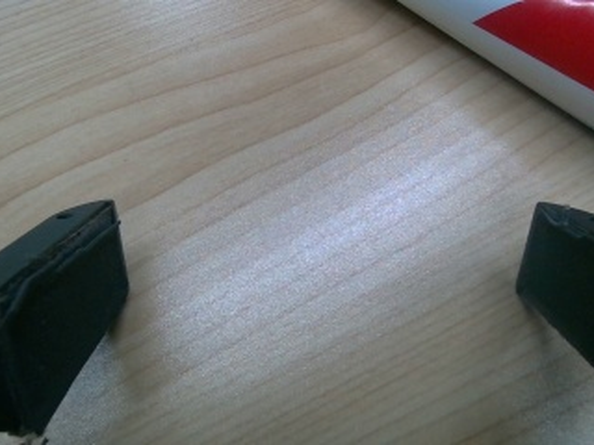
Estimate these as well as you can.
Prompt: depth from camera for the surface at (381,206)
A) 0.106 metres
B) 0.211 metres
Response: A

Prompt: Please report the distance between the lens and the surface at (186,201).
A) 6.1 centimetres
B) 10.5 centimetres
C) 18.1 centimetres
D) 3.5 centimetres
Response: B

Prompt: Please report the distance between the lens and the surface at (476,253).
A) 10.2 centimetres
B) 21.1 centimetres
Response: A

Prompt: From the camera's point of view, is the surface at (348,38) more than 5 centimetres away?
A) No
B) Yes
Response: B

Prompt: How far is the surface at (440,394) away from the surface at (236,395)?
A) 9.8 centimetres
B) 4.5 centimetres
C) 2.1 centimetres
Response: B

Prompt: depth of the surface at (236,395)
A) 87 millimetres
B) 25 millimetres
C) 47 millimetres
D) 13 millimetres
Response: A

